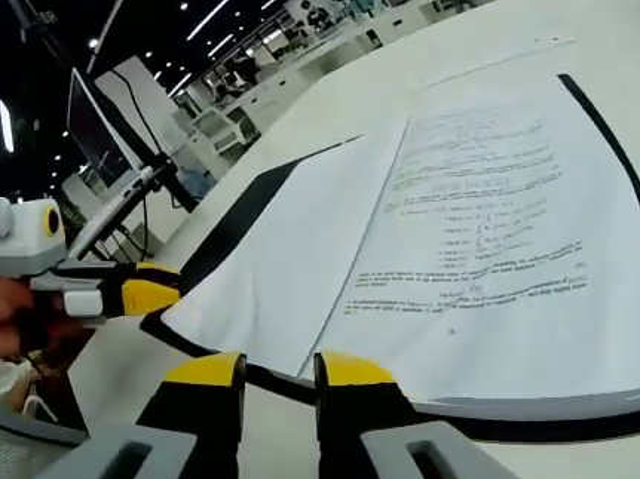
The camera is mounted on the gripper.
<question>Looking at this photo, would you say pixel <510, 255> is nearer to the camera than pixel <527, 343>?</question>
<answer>No.</answer>
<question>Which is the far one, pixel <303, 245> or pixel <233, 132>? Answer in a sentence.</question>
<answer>Between pixel <303, 245> and pixel <233, 132>, the object deeper in the scene is pixel <233, 132>.</answer>
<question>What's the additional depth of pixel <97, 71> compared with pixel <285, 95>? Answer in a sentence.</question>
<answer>Relative to pixel <285, 95>, pixel <97, 71> is further back by 899 mm.</answer>
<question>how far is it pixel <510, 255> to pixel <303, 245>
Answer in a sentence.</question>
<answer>Pixel <510, 255> and pixel <303, 245> sit about 168 mm from each other.</answer>
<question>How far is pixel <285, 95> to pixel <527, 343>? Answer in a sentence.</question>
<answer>A straight line from pixel <285, 95> to pixel <527, 343> would be 2739 mm long.</answer>
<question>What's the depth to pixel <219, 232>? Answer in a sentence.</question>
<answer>From where the picture was taken, pixel <219, 232> is about 432 mm away.</answer>
